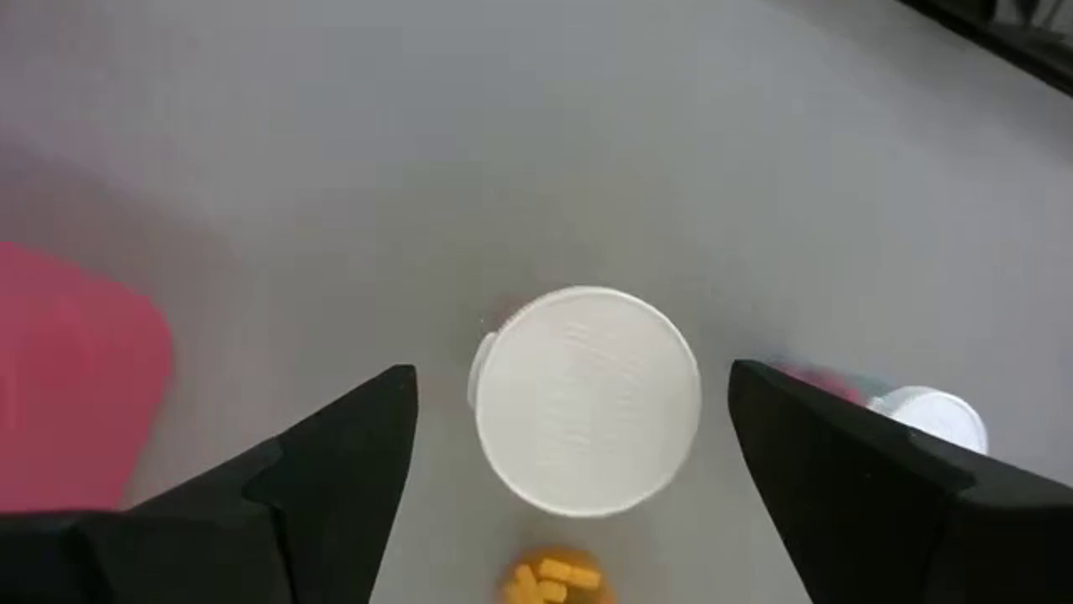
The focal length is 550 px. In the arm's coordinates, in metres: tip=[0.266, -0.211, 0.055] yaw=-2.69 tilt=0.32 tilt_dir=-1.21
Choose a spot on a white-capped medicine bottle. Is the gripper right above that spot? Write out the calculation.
White-capped medicine bottle: at (585, 398)
Going straight down, the gripper lands at: (585, 389)
Offset right in the image ≈ 0.000 m
Offset up in the image ≈ -0.001 m
Image right, in the arm's axes = (cos(yaw), sin(yaw)) = (cos(-2.69), sin(-2.69)) = (-0.900, -0.436)
Image up, in the arm's axes = (-sin(yaw), cos(yaw)) = (0.436, -0.900)
Move = offset right · image right + offset up · image up = 0.000 · (-0.900, -0.436) + (-0.001) · (0.436, -0.900) = (0.000, 0.001) m
Goal = tip + move = (0.266, -0.211) + (0.000, 0.001) = (0.266, -0.210) m
Length of the move = √(0.000² + 0.001²) = 0.001 m
Lined up (within 0.02 m)? 0.001 < 0.02, so yes
